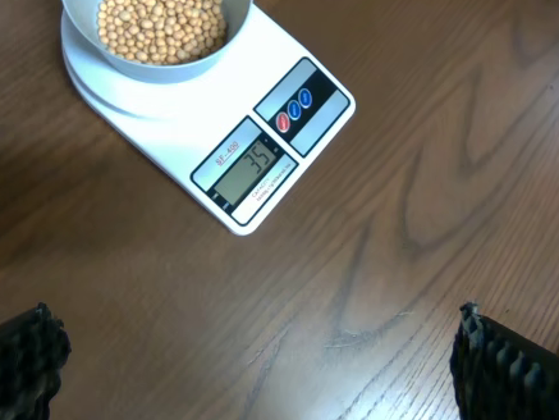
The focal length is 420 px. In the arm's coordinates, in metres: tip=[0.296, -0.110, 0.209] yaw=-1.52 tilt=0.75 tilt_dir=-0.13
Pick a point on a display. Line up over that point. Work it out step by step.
Display: pixel (257, 159)
Spot straight below the gripper: (210, 317)
Error right in the picture ~ 0.030 m
Error up in the picture ~ 0.116 m
Picture right, in the arm's axes = (cos(yaw), sin(yaw)) = (cos(-1.52), sin(-1.52)) = (0.051, -0.999)
Picture up, in the arm's axes = (-sin(yaw), cos(yaw)) = (0.999, 0.051)
Move = error right * picture right + error up * picture up = 0.030 * (0.051, -0.999) + 0.116 * (0.999, 0.051) = (0.117, -0.024) m
New position = tip + move = (0.296, -0.110) + (0.117, -0.024) = (0.413, -0.134) m
Length of the move = sqrt(0.117**2 + (-0.024)**2) = 0.119 m
Lined up to begin with (within 0.02 m)? 0.119 >= 0.02, so no
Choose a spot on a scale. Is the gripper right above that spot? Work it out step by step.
Scale: pixel (232, 128)
Spot straight below the gripper: (210, 317)
Error right in the picture ~ 0.009 m
Error up in the picture ~ 0.137 m
Picture right, in the arm's axes = (cos(yaw), sin(yaw)) = (cos(-1.52), sin(-1.52)) = (0.051, -0.999)
Picture up, in the arm's axes = (-sin(yaw), cos(yaw)) = (0.999, 0.051)
Move = error right * picture right + error up * picture up = 0.009 * (0.051, -0.999) + 0.137 * (0.999, 0.051) = (0.137, -0.002) m
New position = tip + move = (0.296, -0.110) + (0.137, -0.002) = (0.433, -0.112) m
Length of the move = sqrt(0.137**2 + (-0.002)**2) = 0.137 m
Lined up (within 0.02 m)? 0.137 >= 0.02, so no
